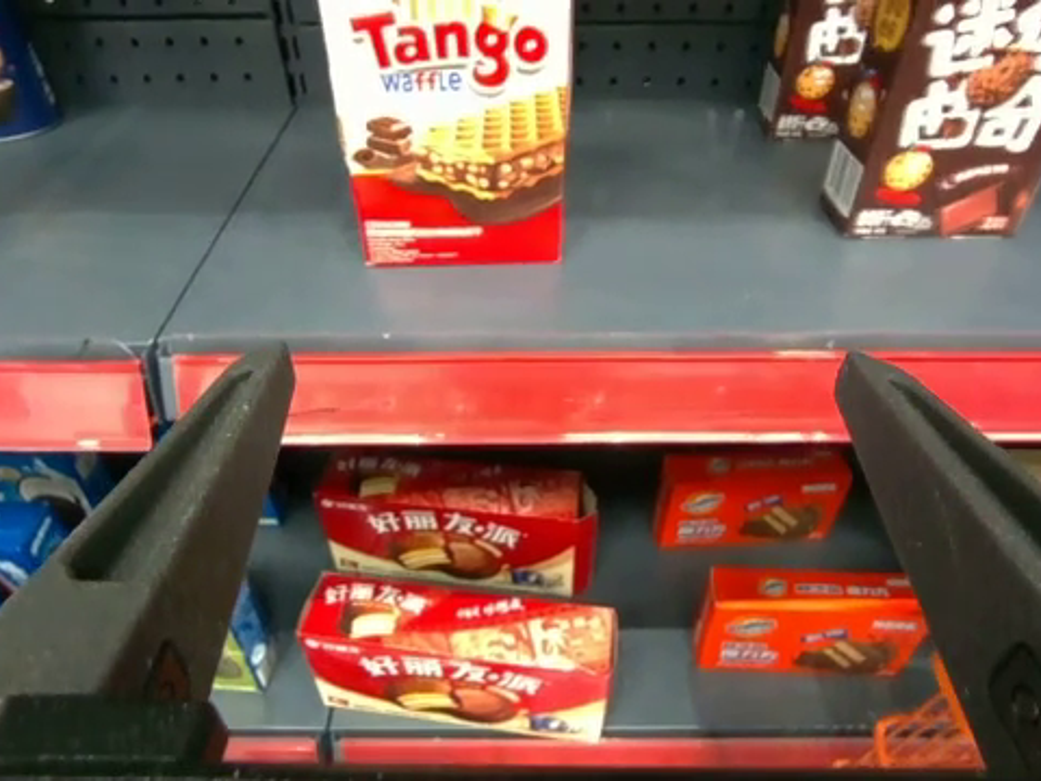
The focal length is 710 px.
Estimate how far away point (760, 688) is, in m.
0.526
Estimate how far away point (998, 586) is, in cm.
8.2
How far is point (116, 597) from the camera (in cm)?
7.2
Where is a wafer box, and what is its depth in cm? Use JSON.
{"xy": [458, 131], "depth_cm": 28.1}
